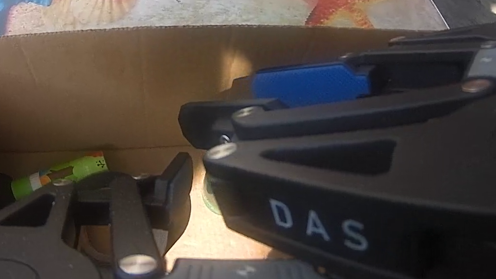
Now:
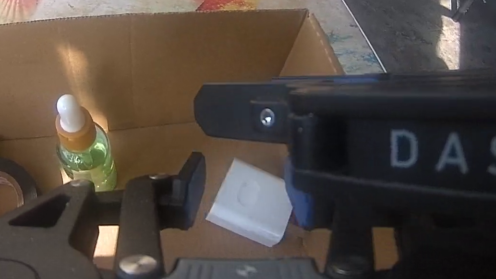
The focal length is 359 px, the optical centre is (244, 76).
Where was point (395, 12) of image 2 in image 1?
[451, 17]
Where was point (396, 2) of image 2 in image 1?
[451, 7]
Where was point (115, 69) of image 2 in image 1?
hidden
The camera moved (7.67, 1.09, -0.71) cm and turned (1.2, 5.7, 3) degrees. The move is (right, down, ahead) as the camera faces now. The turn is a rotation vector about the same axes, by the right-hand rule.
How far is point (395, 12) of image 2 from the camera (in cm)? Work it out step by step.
Match in image 1: (451, 17)
Lens distortion: too large to triangulate
Estimated depth: about 133.9 cm
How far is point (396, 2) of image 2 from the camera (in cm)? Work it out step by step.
Match in image 1: (451, 7)
Lens distortion: too large to triangulate
Estimated depth: about 138.8 cm
